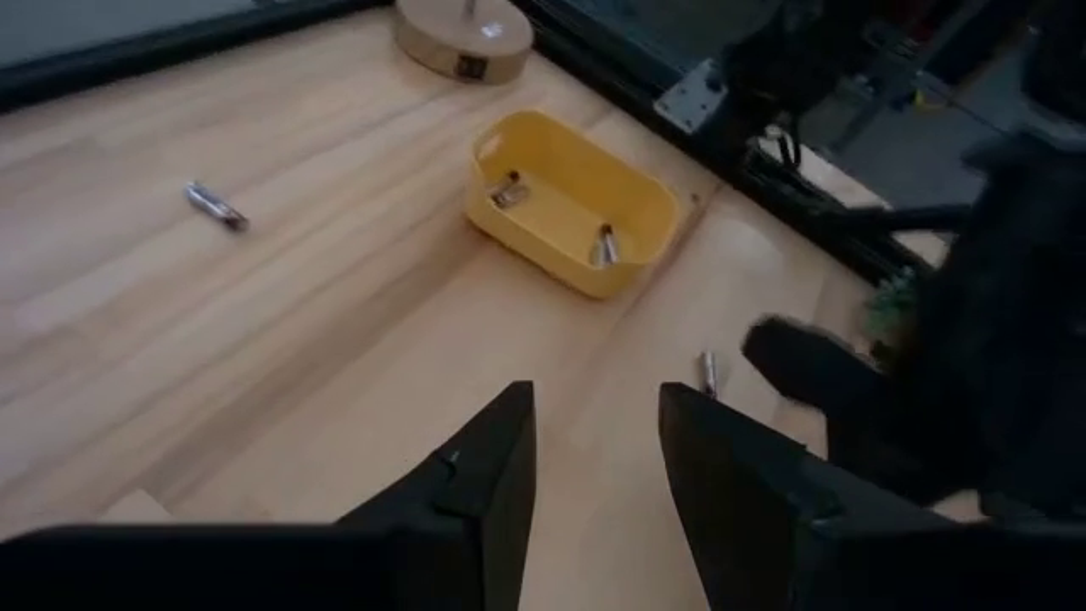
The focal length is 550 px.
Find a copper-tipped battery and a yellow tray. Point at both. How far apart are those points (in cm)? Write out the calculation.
Copper-tipped battery: at (206, 201), depth ≈ 34.9 cm
Yellow tray: at (586, 192), depth ≈ 46.5 cm
Gap in the image plane ≈ 25.3 cm
Depth gap = 46.5 - 34.9 = 11.6 cm
Total distance = √(gap in the image plane² + depth gap²) = √(25.3² + 11.6²) = 27.8 cm
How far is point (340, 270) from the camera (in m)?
0.361
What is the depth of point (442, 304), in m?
0.372
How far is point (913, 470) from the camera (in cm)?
24.3
